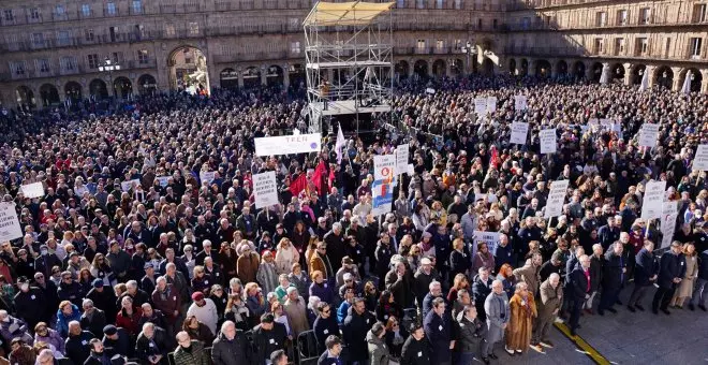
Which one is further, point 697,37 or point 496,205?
point 697,37

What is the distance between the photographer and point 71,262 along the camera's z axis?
8367 millimetres

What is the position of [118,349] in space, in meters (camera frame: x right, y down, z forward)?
(-3.16, 2.24, 6.63)

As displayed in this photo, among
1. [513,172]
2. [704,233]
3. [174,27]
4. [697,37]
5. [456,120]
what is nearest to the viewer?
[704,233]

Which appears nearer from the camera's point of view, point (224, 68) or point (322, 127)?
point (322, 127)

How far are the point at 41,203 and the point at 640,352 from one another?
42.2ft

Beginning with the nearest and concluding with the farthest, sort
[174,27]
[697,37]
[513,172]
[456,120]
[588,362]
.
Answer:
[588,362] < [513,172] < [456,120] < [697,37] < [174,27]

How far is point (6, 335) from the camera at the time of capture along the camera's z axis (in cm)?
686

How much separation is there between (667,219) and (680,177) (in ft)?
17.5

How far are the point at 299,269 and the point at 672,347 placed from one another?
6039 mm

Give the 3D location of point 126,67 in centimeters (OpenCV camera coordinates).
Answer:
(-2129, -1077, 4622)

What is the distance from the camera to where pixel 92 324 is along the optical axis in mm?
6961

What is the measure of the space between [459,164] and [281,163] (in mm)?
5699

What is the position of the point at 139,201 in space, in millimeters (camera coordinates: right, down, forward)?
(-5407, 474, 12500)

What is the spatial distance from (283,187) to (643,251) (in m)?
8.77

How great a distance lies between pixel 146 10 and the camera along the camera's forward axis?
149 feet

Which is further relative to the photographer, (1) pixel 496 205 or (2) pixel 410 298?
(1) pixel 496 205

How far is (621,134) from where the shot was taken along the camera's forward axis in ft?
61.4

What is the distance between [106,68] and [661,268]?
47.6 meters

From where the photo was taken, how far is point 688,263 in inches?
342

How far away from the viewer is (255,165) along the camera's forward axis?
47.3 feet

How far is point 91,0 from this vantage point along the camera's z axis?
45062 millimetres

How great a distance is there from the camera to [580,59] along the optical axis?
47000 mm
